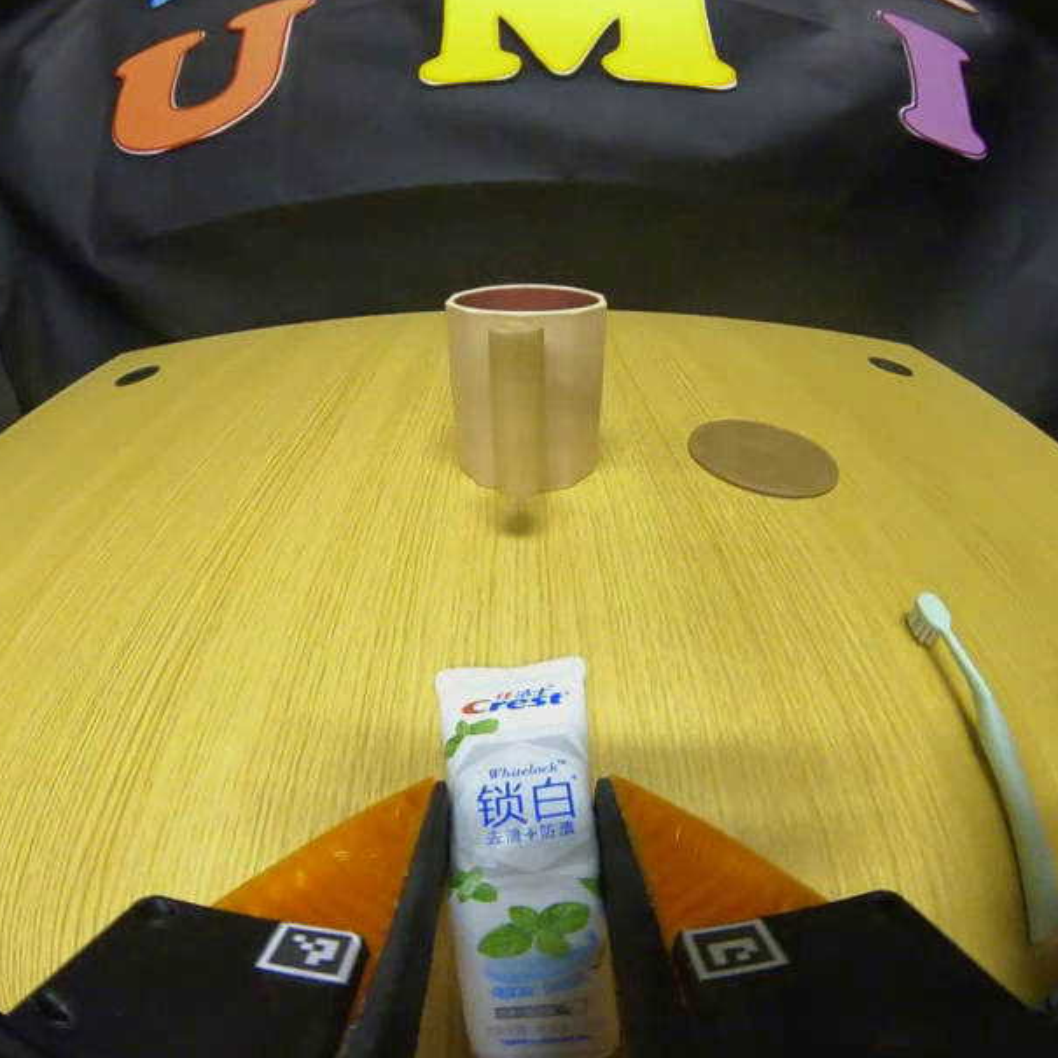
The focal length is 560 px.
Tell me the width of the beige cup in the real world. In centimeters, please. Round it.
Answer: 6 cm
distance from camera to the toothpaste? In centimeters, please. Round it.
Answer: 14 cm
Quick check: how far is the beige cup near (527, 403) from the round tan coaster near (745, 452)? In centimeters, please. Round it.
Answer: 15 cm
